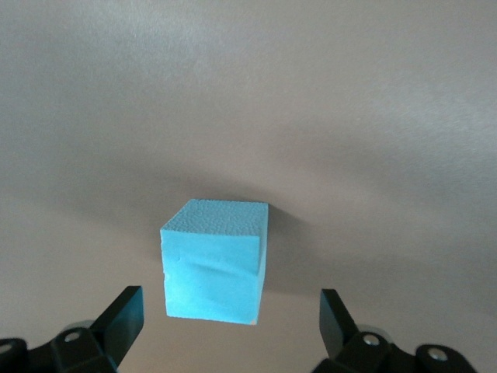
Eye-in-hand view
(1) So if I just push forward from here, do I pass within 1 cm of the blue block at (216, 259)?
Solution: no
